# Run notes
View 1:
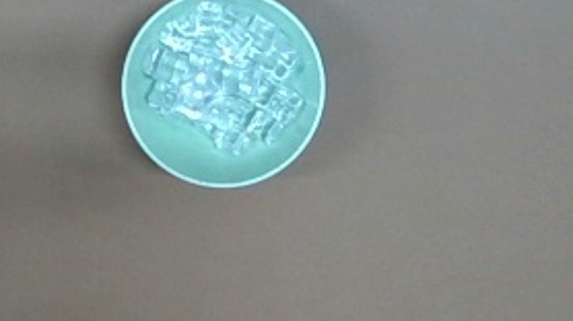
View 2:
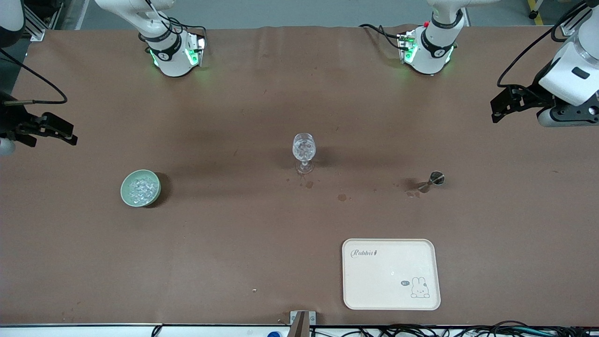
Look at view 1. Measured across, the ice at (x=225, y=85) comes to 11 cm.
